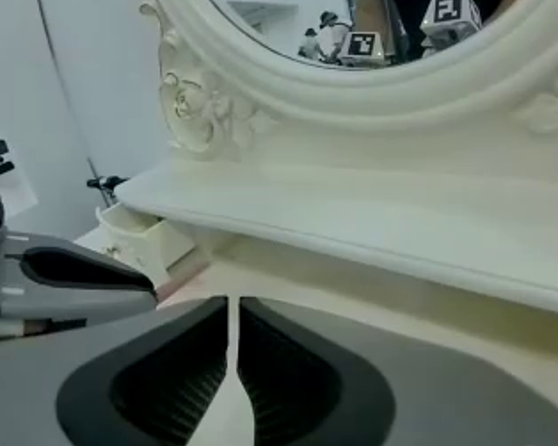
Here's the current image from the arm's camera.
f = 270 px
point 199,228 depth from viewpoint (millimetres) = 324
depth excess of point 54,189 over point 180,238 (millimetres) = 474
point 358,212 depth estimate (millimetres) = 212
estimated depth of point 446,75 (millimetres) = 168
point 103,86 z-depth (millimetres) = 552
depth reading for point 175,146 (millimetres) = 424
